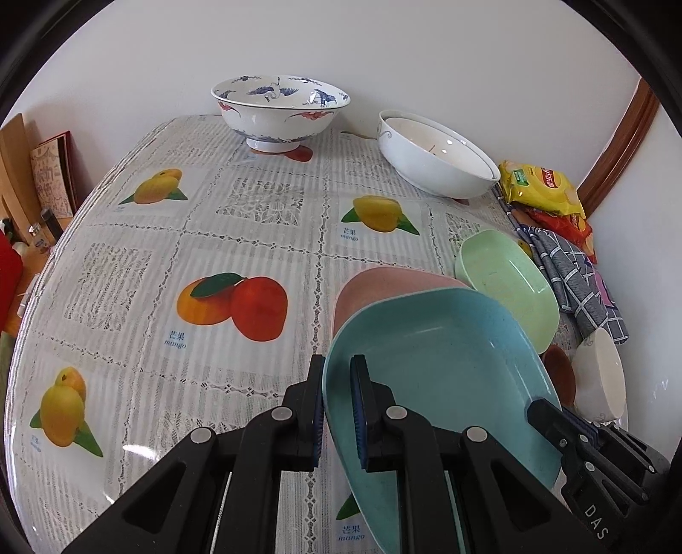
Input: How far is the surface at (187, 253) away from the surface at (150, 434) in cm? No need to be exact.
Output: 14 cm
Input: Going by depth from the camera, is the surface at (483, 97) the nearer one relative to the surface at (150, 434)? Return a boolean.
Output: false
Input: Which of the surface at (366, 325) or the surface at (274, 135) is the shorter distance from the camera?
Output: the surface at (366, 325)
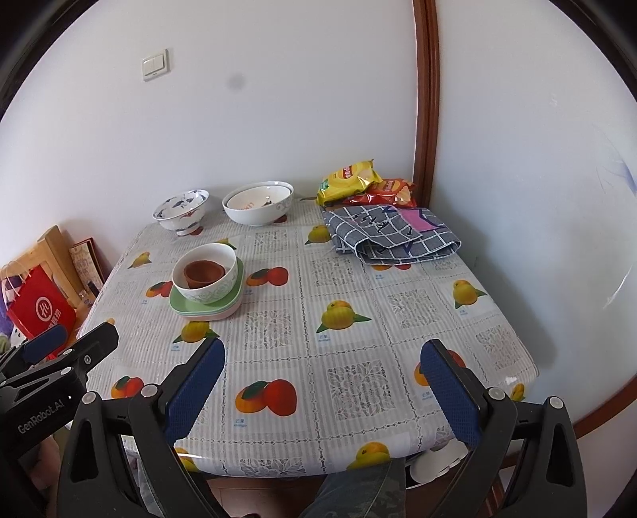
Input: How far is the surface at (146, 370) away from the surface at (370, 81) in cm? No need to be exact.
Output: 88 cm
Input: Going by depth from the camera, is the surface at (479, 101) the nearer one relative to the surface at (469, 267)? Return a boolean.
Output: true
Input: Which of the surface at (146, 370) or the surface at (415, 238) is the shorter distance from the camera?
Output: the surface at (146, 370)
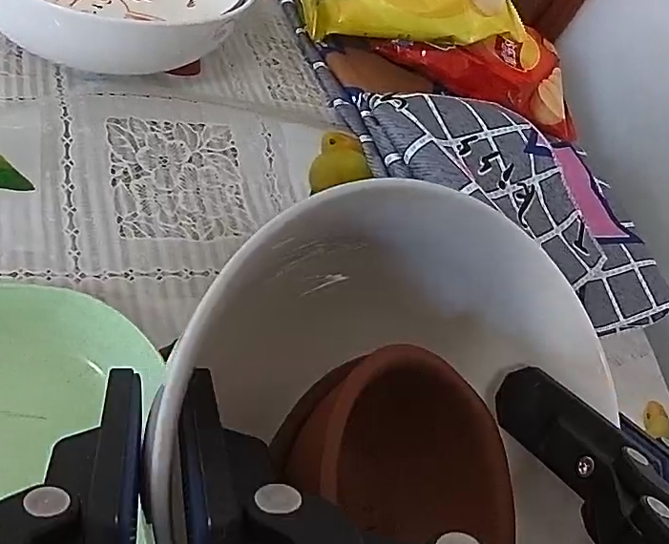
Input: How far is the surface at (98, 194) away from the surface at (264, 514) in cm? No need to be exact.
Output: 24 cm
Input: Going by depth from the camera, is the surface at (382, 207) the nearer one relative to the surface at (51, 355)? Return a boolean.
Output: true
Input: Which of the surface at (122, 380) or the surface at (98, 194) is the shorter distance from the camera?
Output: the surface at (122, 380)
